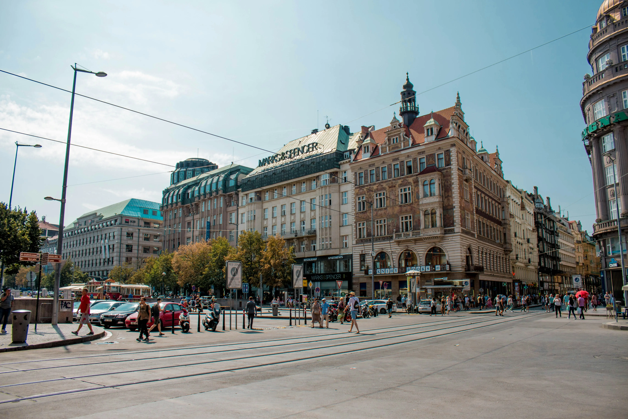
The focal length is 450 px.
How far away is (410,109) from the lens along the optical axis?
191 feet

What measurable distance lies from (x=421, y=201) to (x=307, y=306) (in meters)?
17.3

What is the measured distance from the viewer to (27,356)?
11930 millimetres

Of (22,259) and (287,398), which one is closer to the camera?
(287,398)

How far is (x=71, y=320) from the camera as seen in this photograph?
72.2 ft

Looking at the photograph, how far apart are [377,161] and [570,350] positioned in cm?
4313

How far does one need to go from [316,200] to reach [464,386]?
54.0 meters

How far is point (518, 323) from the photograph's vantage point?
2667 cm

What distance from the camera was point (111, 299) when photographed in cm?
3412

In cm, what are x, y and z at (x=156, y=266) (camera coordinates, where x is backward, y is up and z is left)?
(-7419, -943, 2605)

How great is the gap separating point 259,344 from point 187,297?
46.3m

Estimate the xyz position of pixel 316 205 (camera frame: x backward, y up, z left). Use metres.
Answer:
(-61.88, 0.55, -0.31)

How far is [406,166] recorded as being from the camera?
52.5m

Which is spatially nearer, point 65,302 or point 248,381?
point 248,381

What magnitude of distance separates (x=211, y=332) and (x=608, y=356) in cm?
1620

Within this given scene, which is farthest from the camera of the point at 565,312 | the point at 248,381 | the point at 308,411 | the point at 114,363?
the point at 565,312

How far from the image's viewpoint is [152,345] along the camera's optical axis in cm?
1502

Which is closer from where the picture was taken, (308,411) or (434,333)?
(308,411)

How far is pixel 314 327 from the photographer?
24672 mm

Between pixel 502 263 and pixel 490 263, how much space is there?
713 cm

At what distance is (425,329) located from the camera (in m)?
22.3

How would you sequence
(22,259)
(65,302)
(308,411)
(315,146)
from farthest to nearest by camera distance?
1. (315,146)
2. (65,302)
3. (22,259)
4. (308,411)

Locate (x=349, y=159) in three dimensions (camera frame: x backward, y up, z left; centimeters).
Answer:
(-5959, 659, -476)
